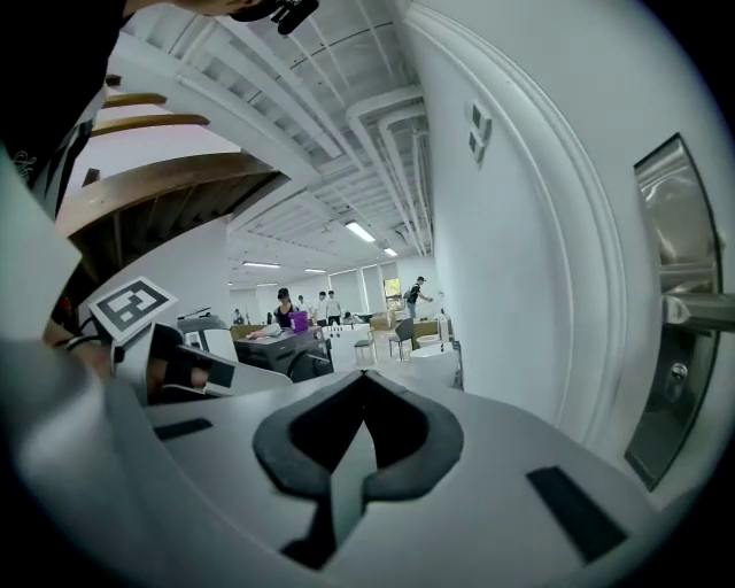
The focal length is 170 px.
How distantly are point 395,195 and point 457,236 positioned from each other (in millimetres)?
1118

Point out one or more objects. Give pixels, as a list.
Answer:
- lever (703,309)
- lock plate (678,288)

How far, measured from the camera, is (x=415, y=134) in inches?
40.56

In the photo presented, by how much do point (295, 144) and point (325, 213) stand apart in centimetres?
128.4

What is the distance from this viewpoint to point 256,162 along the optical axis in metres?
1.126

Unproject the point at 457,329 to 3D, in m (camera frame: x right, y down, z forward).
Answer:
(1.262, 0.588, 2.175)

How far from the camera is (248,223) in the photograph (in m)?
2.129

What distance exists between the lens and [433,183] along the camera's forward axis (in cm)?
165.8

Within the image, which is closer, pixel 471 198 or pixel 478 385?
pixel 471 198

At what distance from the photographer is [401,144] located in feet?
4.754

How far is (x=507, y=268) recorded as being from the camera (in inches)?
18.60

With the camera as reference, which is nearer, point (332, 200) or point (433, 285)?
point (332, 200)

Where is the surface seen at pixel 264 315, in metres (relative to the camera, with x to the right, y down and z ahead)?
(-2.714, 0.778, 4.222)

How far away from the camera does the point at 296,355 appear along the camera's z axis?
3.823ft

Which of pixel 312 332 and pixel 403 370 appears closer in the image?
pixel 312 332

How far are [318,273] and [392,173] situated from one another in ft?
10.779

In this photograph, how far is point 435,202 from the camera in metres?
1.951

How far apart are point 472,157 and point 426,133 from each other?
859 millimetres
